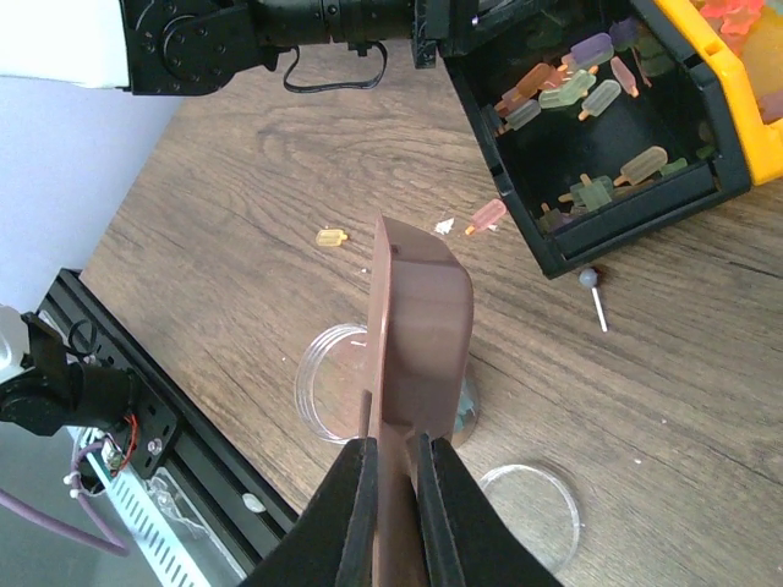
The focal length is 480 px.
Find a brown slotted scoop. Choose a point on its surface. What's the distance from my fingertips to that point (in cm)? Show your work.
Where the fingertips would meet: at (396, 465), depth ≈ 9.5 cm
Brown slotted scoop: at (420, 318), depth ≈ 11.1 cm
Forward = object depth − fingertip depth = 11.1 − 9.5 = 1.6 cm
Right of the fingertips ≈ 0.6 cm
Down from the fingertips ≈ -2.9 cm
Straight-line distance = √(forward² + right² + down²) = √(1.6² + 0.6² + (-2.9)²) = 3.4 cm
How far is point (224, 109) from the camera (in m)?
0.614
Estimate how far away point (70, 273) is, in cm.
69.5
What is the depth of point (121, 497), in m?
0.480
